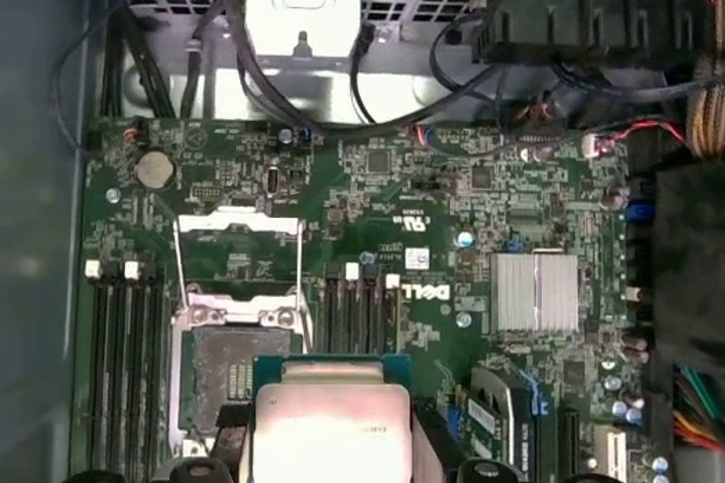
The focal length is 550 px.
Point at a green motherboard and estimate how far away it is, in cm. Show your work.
Pixel: (449, 251)
Edge pixels: (80, 300), (624, 310)
Apparent size = √((624 - 80)² + (310 - 300)²) = 544 px
True size ≈ 29.9 cm
Distance = focal length × true size / apparent size = 550 × 29.9 / 544 = 30.2 cm
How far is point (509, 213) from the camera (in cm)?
30.6
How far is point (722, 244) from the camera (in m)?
0.24
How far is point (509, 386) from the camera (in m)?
0.23
